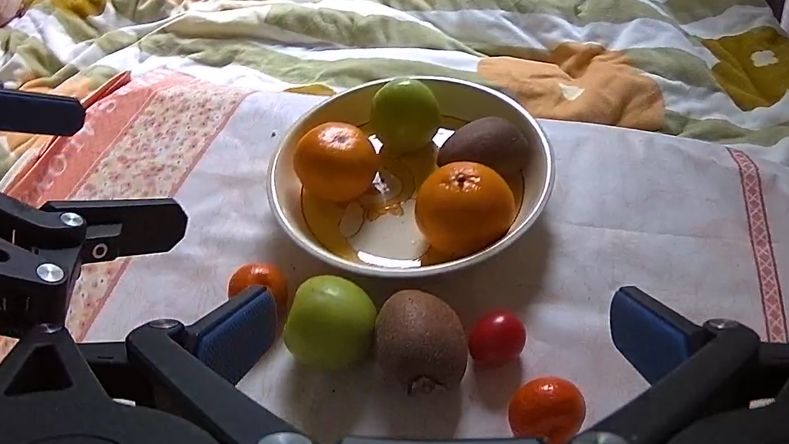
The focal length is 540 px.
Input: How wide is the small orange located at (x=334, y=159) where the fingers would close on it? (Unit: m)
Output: 0.055 m.
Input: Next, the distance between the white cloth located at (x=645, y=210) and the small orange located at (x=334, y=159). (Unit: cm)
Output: 22.5 cm.
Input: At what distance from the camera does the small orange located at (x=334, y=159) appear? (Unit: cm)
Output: 35.5 cm.
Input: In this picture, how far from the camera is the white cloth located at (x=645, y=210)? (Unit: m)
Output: 0.373 m.
